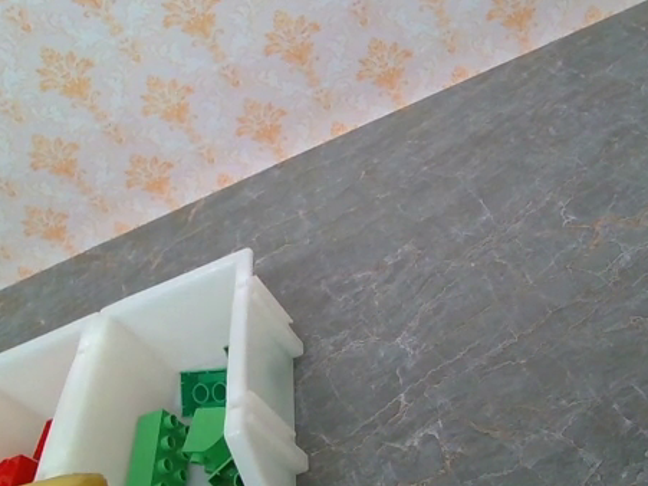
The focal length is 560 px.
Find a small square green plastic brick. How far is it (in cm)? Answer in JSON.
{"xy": [155, 476], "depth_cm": 33.6}
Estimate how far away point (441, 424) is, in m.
0.322
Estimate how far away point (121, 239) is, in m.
0.630
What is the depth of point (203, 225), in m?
0.576
